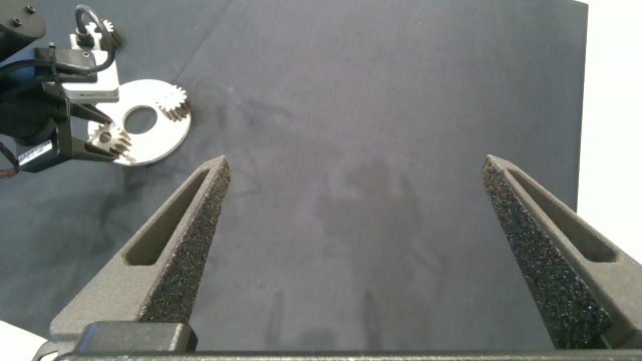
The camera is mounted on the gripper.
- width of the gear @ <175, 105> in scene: 0.040 m
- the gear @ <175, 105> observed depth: 0.448 m
